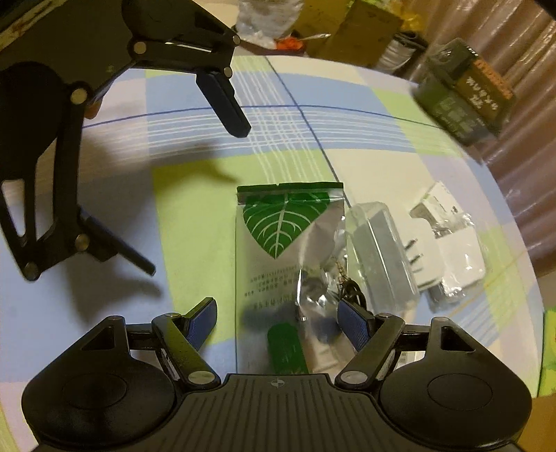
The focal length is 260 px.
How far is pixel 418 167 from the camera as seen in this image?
1.006 ft

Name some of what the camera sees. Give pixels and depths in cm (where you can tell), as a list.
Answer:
- chain [351, 288]
- leaf pouch [278, 243]: 14.8 cm

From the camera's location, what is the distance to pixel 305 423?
0.137ft

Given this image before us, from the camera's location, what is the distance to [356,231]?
0.19 metres

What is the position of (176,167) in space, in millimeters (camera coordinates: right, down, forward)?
(-83, -61, 198)

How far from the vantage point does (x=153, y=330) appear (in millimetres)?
80

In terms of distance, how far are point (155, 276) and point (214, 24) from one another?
168 millimetres

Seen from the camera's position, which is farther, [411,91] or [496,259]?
[411,91]

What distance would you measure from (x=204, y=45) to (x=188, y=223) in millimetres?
124

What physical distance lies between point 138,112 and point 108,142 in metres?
0.05

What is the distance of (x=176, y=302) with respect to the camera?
0.518 ft

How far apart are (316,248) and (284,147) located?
0.14 metres

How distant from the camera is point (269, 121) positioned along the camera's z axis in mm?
252

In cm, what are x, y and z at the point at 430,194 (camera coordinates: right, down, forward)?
(17.0, -5.1, 25.0)

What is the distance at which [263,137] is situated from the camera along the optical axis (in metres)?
0.24

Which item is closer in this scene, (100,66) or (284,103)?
(100,66)

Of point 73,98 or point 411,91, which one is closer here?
point 73,98

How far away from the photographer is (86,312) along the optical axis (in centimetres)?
13.4
